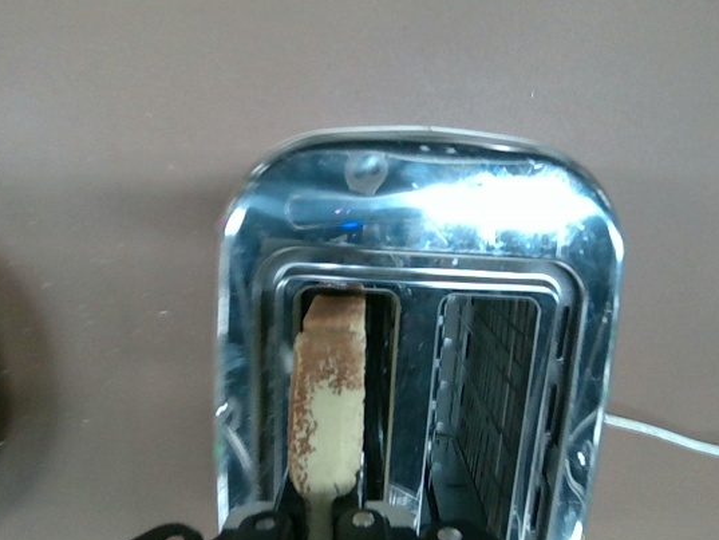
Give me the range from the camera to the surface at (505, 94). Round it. 35 cm.
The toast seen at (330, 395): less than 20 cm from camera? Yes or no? Yes.
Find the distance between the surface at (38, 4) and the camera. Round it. 34 cm.
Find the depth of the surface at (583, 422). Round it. 20 cm.
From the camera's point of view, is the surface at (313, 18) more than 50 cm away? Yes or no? No.
